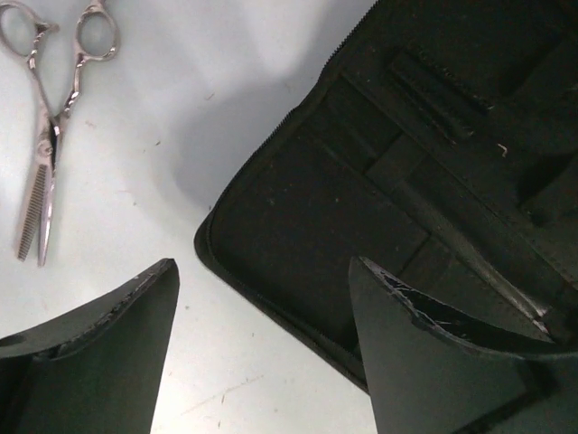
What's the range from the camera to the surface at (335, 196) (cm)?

20.4

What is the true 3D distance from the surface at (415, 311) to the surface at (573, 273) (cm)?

18.3

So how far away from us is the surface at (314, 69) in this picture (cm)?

20.6

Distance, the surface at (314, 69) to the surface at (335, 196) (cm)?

6.8

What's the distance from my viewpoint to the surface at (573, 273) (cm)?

22.2

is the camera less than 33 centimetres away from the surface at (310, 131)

Yep

